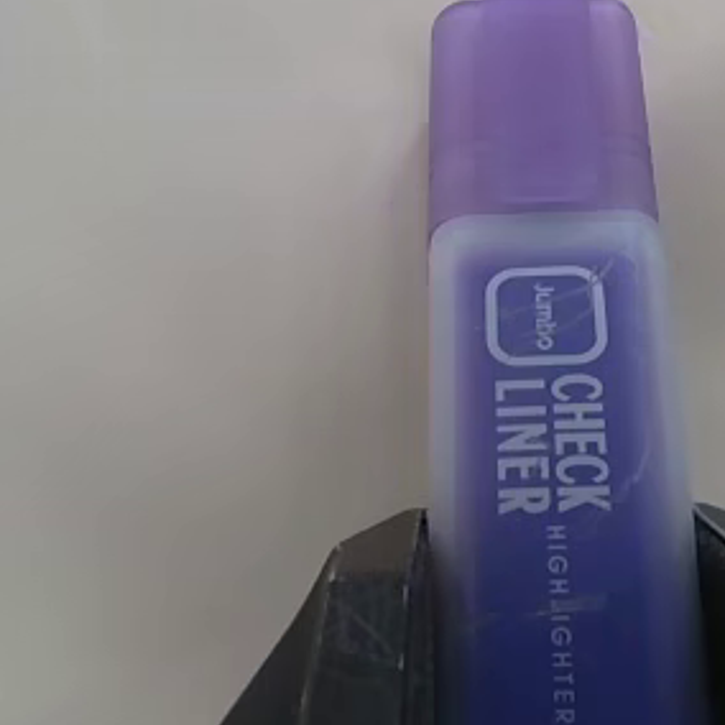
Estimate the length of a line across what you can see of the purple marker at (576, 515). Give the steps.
True span: about 2.2 cm
Endpoints: (432, 517), (690, 515)
Apparent span = sqrt((690 - 432)^2 + (517 - 515)^2) = 258 px
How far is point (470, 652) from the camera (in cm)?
8.1
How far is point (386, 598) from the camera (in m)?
0.074
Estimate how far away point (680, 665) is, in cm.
8.0
